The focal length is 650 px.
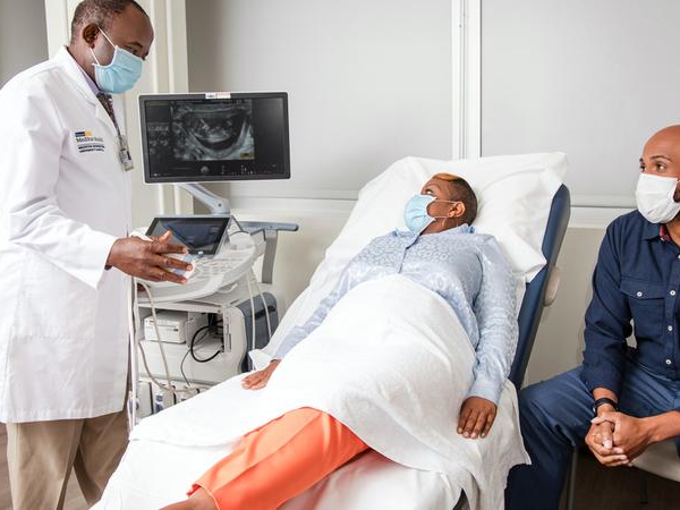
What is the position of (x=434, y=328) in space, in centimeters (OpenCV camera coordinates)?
(21, 16, 142)

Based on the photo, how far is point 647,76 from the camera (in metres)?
2.20

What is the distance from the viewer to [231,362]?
2019 millimetres

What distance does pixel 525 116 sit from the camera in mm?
2407

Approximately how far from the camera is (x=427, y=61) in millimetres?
2558

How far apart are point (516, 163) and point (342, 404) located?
3.92 ft

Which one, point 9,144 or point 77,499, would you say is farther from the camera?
point 77,499

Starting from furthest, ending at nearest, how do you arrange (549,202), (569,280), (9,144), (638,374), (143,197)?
(143,197)
(569,280)
(549,202)
(638,374)
(9,144)

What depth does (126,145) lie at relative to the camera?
1.67 meters

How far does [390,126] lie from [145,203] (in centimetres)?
109

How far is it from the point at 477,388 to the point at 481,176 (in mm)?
882

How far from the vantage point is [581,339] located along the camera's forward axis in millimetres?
1872

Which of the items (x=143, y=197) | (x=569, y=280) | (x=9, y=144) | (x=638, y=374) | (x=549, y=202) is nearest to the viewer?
(x=9, y=144)

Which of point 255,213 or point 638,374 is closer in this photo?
point 638,374

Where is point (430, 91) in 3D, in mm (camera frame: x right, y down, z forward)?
(357, -648, 2571)

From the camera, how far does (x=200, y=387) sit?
2077 mm

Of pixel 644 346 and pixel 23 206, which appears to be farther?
pixel 644 346

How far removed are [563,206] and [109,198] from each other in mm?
1268

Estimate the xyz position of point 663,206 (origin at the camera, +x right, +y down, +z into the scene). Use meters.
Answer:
(0.76, -0.11, 1.52)

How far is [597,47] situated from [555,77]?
17 cm

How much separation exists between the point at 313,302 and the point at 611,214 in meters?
1.14

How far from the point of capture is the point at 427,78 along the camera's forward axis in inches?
101

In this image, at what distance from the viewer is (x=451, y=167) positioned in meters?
2.15
